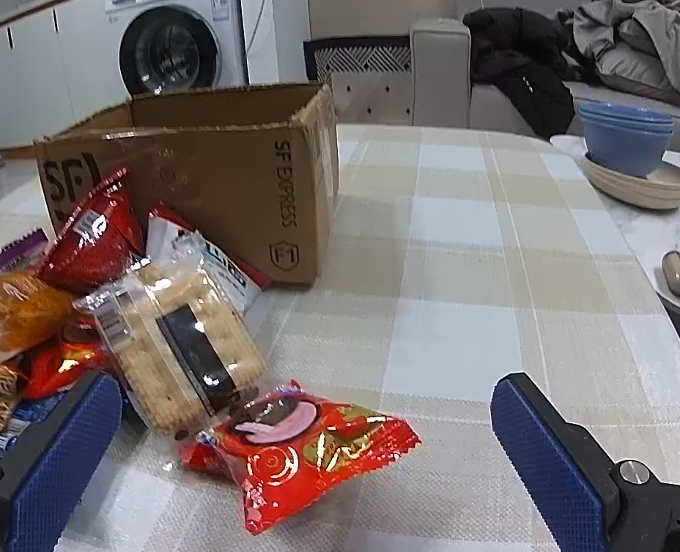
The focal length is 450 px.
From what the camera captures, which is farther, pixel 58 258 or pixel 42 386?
pixel 58 258

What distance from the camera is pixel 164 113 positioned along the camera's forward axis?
0.387m

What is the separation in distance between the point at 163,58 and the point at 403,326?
2368mm

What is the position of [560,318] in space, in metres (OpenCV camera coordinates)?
(0.144, 0.028, 0.267)

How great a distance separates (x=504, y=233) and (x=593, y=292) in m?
0.098

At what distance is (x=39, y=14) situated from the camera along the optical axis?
201.8 centimetres

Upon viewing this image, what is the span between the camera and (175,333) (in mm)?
194

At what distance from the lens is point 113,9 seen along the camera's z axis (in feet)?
6.297

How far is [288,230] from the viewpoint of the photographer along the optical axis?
27.2 cm

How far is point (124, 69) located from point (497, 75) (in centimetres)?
186.2

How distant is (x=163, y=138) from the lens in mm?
245

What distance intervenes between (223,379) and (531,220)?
302 mm

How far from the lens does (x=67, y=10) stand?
6.530 feet

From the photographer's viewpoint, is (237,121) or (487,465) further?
(237,121)

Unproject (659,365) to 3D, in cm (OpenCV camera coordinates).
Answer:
(19.8, 5.7, 22.2)

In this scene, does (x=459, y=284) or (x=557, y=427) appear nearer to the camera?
(x=557, y=427)

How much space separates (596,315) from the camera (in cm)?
26.6
